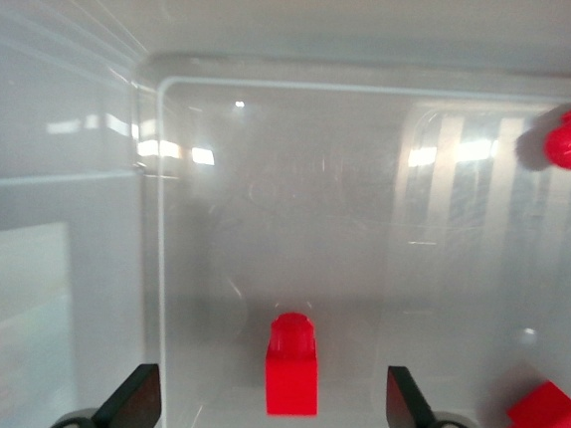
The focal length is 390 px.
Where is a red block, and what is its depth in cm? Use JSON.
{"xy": [292, 363], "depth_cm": 22.3}
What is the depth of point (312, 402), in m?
0.226
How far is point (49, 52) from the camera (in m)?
0.173
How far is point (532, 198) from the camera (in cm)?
24.0
